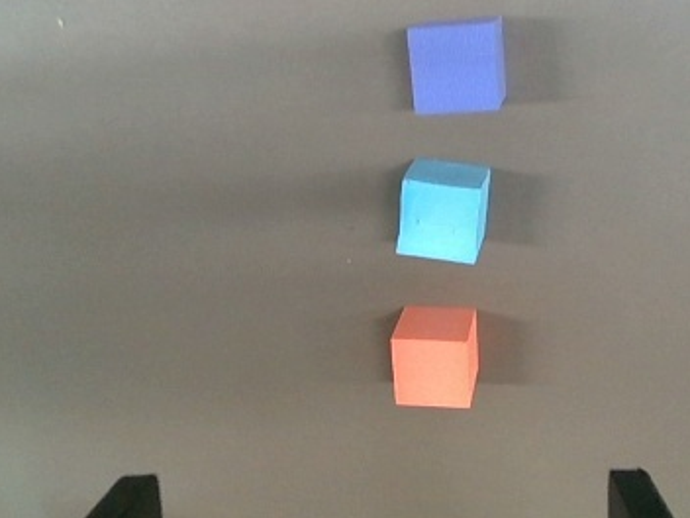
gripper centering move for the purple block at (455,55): right: 1in / up: 5in
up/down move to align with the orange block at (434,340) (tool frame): down: 4in
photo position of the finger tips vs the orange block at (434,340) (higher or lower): lower
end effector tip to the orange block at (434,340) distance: 17in
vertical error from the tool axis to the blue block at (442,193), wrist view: up: 1in
